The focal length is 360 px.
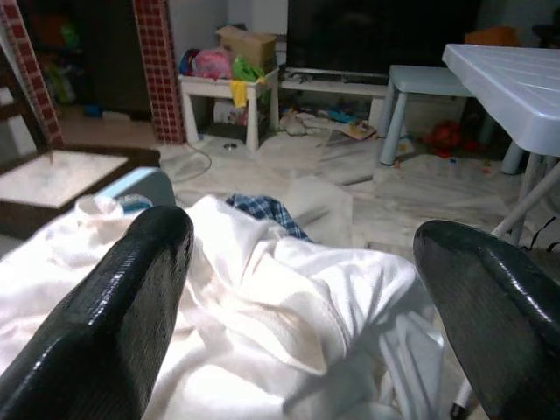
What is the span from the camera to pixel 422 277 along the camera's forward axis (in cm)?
10.4

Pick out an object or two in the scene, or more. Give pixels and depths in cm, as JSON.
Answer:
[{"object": "white garment", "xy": [263, 323], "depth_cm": 19.9}]

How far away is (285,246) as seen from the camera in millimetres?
278

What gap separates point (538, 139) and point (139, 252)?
0.488 metres

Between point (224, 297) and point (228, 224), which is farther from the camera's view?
point (228, 224)

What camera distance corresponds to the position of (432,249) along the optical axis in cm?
9.2

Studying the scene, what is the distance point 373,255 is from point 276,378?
0.402 ft

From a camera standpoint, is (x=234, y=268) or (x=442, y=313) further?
(x=234, y=268)

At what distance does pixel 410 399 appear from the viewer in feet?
0.810

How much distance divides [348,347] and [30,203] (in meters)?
0.885

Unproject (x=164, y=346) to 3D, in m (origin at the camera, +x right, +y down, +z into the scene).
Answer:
(-0.028, 0.033, 0.084)

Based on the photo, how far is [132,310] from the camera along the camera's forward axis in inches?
2.44

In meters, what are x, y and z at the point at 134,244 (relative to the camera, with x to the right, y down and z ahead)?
(-0.031, 0.007, 0.073)

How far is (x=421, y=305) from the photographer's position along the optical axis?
27.0cm

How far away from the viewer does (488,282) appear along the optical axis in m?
0.069

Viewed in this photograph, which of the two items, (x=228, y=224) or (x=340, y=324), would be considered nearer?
(x=340, y=324)

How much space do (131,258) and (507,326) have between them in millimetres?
71

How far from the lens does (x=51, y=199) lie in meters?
0.828
